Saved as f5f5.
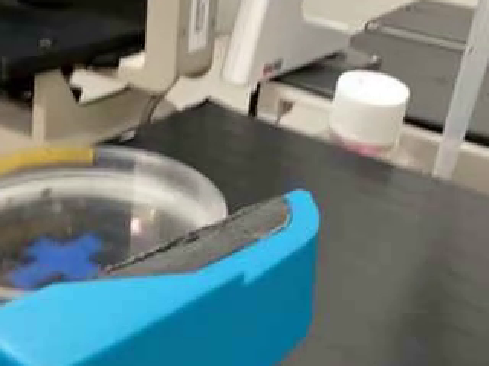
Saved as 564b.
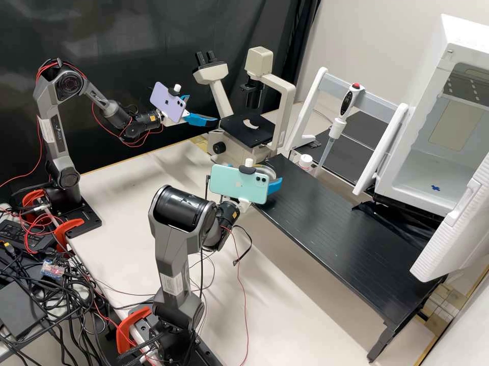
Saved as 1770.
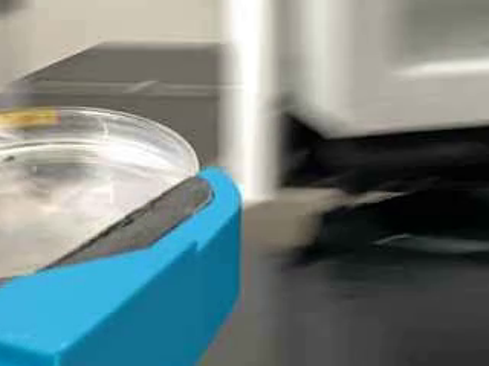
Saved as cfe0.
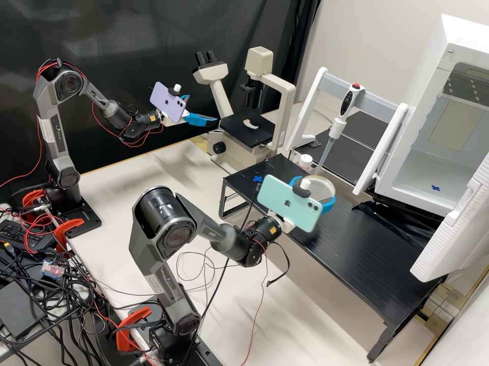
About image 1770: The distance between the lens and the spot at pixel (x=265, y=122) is 38.6cm.
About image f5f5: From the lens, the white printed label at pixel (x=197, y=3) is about 41.6cm away.
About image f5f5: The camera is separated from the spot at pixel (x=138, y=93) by 50.6cm.
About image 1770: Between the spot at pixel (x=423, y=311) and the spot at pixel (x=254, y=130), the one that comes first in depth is the spot at pixel (x=423, y=311).
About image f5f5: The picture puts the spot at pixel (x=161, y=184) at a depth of 27.2cm.
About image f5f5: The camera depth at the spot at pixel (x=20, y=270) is 23.2cm.
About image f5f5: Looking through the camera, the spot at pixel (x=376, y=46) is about 63.4cm away.
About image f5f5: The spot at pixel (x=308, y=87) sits 47.6cm from the camera.
